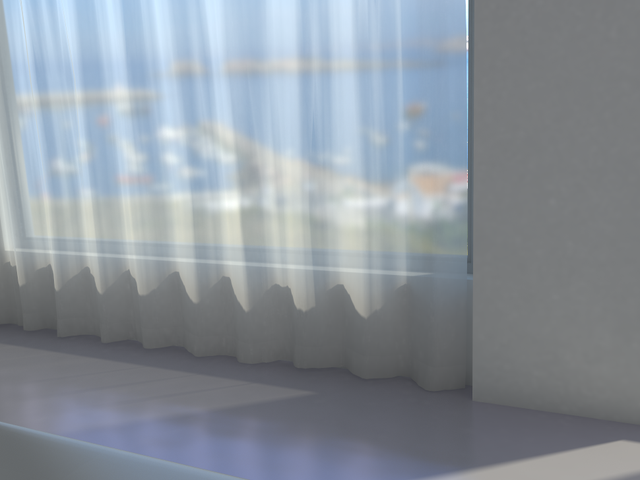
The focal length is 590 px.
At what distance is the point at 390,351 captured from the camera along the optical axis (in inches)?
108

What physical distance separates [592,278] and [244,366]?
1703 millimetres

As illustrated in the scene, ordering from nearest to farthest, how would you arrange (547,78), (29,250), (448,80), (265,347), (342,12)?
(547,78) → (448,80) → (342,12) → (265,347) → (29,250)

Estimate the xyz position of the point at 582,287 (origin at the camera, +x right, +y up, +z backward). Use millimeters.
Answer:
(1015, -183, -2262)

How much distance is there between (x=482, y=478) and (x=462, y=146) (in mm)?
1283

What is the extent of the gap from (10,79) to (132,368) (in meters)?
1.84

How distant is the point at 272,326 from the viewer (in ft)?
9.80

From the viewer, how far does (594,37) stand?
2.09 meters

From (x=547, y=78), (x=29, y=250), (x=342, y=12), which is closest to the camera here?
(x=547, y=78)

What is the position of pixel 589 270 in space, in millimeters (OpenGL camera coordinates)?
(1033, -118, -2239)

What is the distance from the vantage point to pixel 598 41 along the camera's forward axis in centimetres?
209

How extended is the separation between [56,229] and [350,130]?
6.27 ft

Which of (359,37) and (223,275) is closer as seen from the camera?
(359,37)

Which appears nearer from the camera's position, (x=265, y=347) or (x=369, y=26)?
(x=369, y=26)

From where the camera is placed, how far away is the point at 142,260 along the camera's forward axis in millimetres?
3199

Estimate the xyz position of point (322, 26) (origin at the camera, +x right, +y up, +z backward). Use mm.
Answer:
(10, 943, -2583)

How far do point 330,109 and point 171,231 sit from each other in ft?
3.73

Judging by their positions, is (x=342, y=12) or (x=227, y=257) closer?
(x=342, y=12)

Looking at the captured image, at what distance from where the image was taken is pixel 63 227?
3.42m

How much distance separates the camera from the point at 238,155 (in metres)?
2.81

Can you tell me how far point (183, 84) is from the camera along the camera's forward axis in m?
2.89

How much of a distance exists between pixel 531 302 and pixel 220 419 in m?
1.37

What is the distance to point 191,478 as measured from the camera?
0.46 meters
